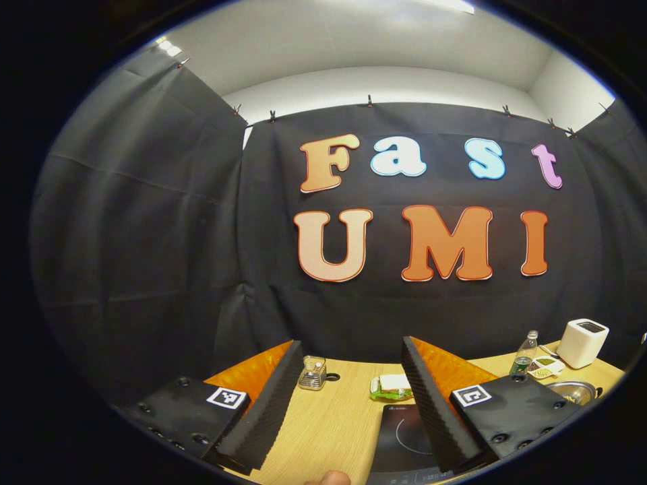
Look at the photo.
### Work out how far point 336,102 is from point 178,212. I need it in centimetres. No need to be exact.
123 cm

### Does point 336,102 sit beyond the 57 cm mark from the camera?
yes

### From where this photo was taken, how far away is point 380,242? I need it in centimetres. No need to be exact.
78 cm

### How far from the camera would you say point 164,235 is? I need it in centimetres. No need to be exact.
54 cm

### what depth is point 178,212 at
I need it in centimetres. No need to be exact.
61 cm

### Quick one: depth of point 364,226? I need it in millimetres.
808 mm

